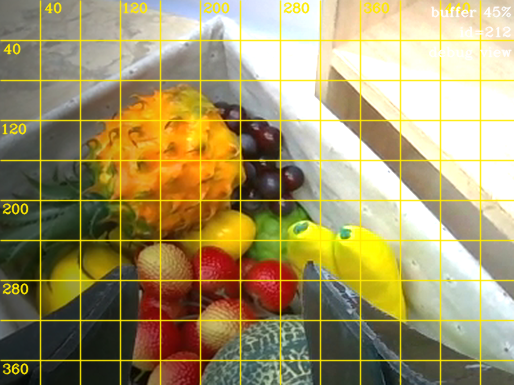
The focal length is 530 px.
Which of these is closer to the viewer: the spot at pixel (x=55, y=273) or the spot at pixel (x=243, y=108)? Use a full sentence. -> Of the spot at pixel (x=55, y=273) and the spot at pixel (x=243, y=108), nearest the camera position is the spot at pixel (x=55, y=273).
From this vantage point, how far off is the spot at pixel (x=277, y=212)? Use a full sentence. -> The camera is separated from the spot at pixel (x=277, y=212) by 16.5 inches.
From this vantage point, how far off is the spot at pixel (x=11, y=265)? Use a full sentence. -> The depth of the spot at pixel (x=11, y=265) is 13.5 inches.
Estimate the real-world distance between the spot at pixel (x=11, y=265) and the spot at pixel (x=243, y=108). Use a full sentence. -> The direct distance between the spot at pixel (x=11, y=265) and the spot at pixel (x=243, y=108) works out to 8.4 inches.
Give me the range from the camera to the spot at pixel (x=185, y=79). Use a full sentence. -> The estimated depth of the spot at pixel (x=185, y=79) from the camera is 16.0 inches.
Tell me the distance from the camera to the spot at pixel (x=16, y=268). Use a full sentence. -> The spot at pixel (x=16, y=268) sits 13.8 inches from the camera.
